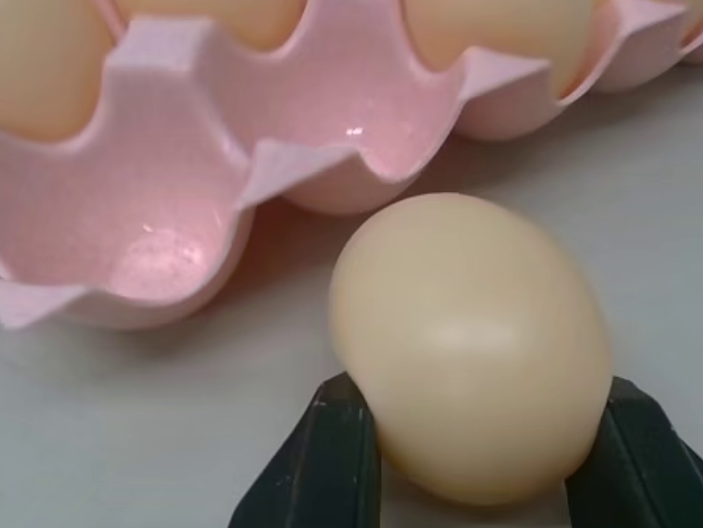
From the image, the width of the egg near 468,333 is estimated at 3.6 centimeters.
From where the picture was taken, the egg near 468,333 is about 7.9 centimeters away.
